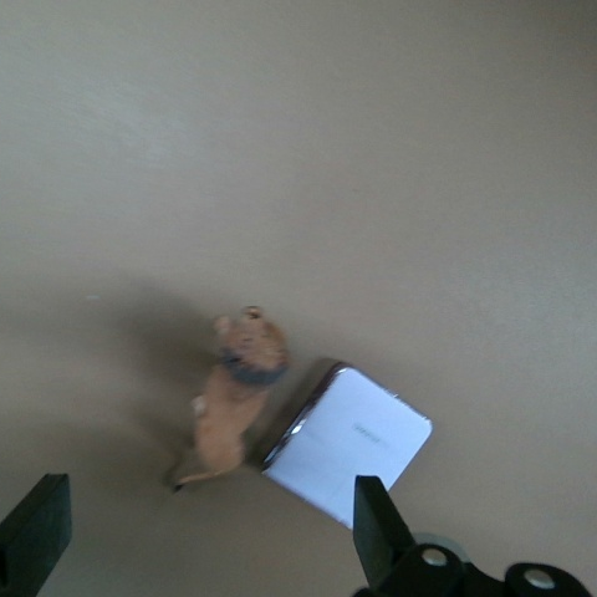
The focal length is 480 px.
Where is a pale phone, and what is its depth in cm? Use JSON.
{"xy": [350, 438], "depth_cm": 29.9}
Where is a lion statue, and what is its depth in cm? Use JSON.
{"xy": [240, 392], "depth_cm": 24.2}
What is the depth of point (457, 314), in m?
0.308
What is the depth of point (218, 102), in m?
0.270
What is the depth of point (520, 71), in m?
0.287
